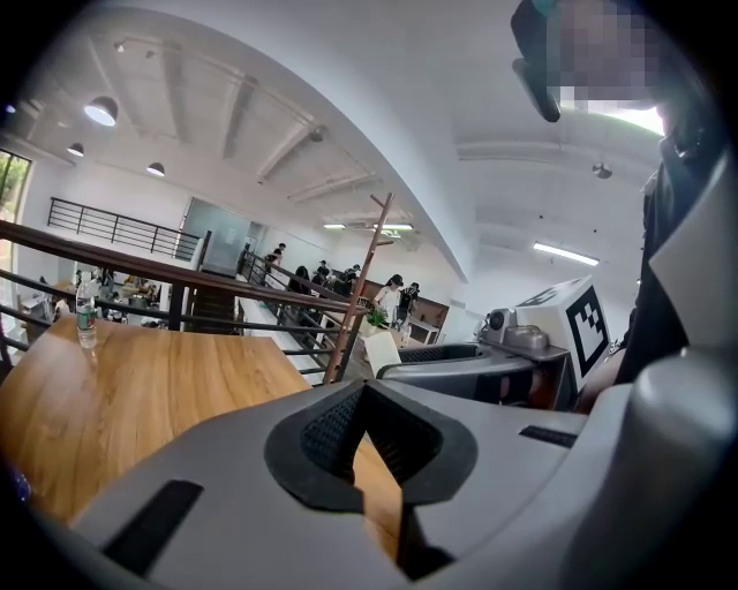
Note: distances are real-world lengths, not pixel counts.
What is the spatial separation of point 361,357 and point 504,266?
146.49 inches

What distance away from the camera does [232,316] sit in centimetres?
366.5

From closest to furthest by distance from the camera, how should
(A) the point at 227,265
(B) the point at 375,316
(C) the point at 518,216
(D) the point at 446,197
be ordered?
(B) the point at 375,316, (D) the point at 446,197, (C) the point at 518,216, (A) the point at 227,265

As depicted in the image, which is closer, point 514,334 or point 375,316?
point 514,334

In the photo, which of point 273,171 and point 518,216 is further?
point 273,171

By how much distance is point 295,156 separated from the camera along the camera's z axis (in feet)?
10.05

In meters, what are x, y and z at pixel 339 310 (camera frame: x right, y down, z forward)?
(-0.199, 0.112, 1.285)

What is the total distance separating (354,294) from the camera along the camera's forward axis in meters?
0.87

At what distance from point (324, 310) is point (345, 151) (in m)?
3.10

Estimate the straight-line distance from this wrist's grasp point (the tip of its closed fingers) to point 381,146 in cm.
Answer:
142.4

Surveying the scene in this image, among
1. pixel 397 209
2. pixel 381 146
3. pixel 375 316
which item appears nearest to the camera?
pixel 381 146

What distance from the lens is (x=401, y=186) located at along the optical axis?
1.33 m

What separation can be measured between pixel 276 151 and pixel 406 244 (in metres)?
4.17

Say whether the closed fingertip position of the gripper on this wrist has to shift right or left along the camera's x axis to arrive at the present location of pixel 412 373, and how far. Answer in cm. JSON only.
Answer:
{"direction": "right", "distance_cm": 1.9}

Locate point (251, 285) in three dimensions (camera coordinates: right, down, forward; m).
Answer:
(-0.602, -0.055, 0.821)

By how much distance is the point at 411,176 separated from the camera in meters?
1.32

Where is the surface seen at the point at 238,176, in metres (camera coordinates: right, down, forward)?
(-3.726, -3.464, 3.795)

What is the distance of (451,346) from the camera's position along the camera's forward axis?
6.04 inches

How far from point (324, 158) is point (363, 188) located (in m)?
1.06

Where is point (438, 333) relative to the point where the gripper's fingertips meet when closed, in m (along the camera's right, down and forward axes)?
(1.785, 0.892, 3.965)

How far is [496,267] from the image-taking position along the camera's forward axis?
3467mm

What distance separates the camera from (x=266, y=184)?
4442mm

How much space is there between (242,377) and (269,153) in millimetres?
4942

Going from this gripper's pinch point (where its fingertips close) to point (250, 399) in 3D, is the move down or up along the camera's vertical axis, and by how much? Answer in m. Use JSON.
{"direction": "down", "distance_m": 0.258}

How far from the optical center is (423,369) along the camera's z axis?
9.7 centimetres

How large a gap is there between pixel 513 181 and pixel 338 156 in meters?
3.06

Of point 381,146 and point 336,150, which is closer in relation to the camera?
point 381,146
